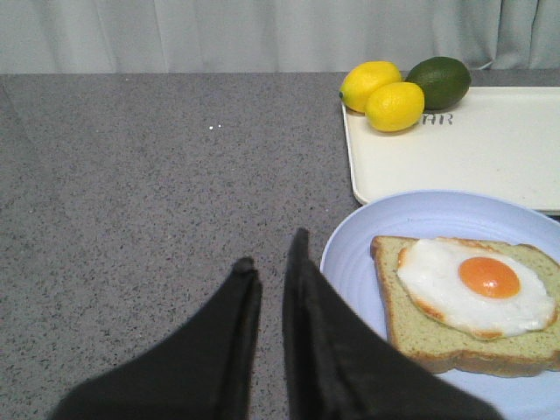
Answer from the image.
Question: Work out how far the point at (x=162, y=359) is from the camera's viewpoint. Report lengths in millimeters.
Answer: 69 millimeters.

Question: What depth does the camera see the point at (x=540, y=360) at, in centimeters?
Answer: 27.6 centimeters.

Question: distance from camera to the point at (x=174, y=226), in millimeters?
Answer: 420 millimeters.

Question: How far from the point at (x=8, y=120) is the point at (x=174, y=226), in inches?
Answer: 14.2 inches.

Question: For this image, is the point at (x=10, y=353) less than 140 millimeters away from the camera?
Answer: Nope.

